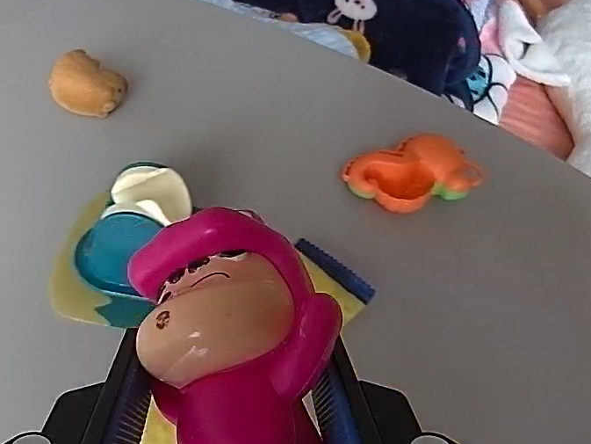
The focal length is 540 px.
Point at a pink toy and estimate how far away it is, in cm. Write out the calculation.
Position in the image: (234, 345)
Edges: (152, 376), (328, 358)
Apparent size = √((328 − 152)² + (376 − 358)²) = 177 px
Actual size ≈ 3.2 cm
Distance = focal length × actual size ÷ apparent size = 540 × 3.2 ÷ 177 = 9.8 cm
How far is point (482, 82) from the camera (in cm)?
78.5
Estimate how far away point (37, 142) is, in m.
0.29
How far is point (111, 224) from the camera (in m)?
0.21
